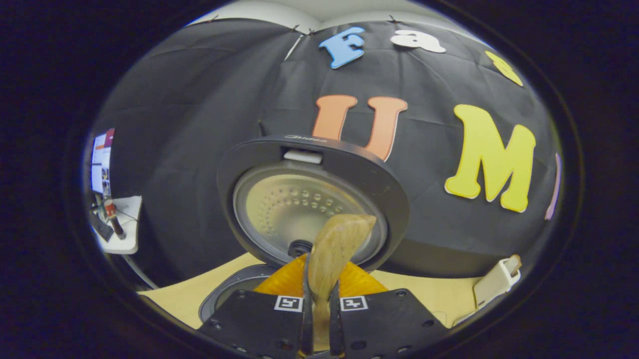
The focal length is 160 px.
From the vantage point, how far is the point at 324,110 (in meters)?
0.540

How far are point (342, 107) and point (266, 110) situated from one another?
34.7 cm

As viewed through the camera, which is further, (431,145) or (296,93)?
(296,93)

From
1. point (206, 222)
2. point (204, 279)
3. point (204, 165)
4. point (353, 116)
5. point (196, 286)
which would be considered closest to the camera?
point (196, 286)

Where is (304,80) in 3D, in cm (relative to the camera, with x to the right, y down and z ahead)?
(-5.0, -57.3, 56.1)

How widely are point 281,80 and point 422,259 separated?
1005mm

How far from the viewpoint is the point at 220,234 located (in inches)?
27.29

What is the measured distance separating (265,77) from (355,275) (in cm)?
85.9

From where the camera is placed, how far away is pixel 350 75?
1.538 feet

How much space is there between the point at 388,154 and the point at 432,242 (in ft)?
1.090

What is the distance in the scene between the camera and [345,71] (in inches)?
18.73

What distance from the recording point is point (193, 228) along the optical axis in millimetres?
584

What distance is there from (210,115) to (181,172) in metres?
0.287

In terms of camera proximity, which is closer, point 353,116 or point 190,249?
point 353,116

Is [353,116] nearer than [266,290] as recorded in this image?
No

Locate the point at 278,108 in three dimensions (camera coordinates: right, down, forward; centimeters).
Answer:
(-16.2, -42.4, 61.3)

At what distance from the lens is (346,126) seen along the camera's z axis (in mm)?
506

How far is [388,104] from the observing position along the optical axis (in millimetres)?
420

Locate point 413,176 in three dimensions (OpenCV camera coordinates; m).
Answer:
(0.278, -0.060, 0.408)

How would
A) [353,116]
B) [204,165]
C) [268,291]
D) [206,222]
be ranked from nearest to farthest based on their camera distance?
[268,291], [353,116], [204,165], [206,222]

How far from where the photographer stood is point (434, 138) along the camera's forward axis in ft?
1.178

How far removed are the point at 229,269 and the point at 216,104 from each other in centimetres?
69.9

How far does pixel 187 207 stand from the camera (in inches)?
21.46
